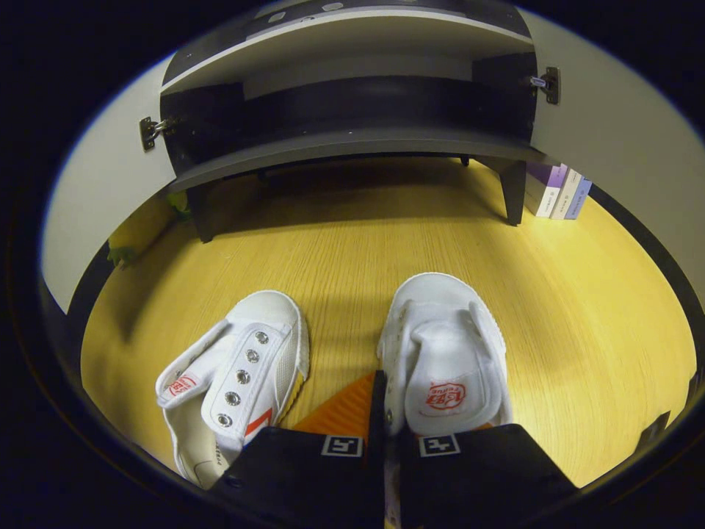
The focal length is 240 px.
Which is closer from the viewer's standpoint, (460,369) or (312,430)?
(312,430)

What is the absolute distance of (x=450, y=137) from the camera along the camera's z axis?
18.8 cm

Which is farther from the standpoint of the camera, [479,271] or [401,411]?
[479,271]

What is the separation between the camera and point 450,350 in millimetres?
115

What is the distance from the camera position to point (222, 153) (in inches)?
11.28

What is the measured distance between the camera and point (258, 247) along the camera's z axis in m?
0.290

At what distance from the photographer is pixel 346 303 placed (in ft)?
0.691

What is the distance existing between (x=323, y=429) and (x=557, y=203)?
42.1 centimetres

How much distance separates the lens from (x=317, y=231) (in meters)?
0.300

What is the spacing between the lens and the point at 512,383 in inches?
4.94

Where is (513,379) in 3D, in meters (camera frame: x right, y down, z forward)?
(0.121, 0.103, 0.128)

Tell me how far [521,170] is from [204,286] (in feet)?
1.366

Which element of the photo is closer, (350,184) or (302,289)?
(302,289)

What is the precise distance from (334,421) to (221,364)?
0.076 meters

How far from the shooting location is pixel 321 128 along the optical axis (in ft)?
0.939

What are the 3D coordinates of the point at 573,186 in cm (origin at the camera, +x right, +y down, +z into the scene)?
(32.8, -14.3, 21.4)

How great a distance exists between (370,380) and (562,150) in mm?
266

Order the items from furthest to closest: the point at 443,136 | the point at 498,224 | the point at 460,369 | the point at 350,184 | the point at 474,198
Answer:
the point at 350,184 > the point at 474,198 > the point at 498,224 > the point at 443,136 > the point at 460,369

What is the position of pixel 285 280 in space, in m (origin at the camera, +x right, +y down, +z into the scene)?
(-0.072, 0.019, 0.241)

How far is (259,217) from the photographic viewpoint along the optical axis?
1.147ft

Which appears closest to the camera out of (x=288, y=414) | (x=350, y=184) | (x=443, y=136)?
(x=288, y=414)

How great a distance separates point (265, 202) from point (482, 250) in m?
0.357

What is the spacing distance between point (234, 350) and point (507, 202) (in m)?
0.335
